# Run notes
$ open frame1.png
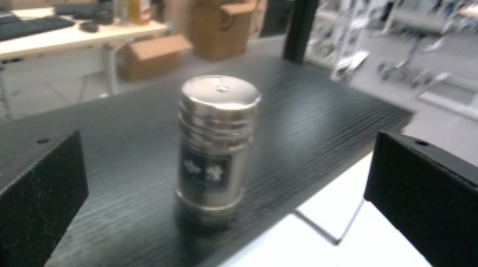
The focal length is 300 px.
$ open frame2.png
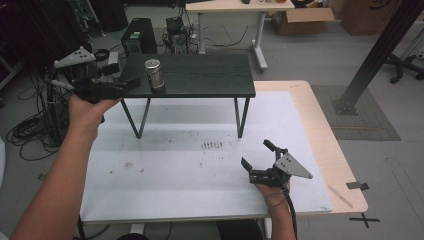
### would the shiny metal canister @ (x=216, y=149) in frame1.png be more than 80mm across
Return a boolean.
False

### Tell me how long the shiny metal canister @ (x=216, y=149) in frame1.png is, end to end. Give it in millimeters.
86mm

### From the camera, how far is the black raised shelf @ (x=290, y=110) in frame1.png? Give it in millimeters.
312mm

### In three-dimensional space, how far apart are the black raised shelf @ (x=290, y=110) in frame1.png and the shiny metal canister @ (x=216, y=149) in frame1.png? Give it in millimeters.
187mm

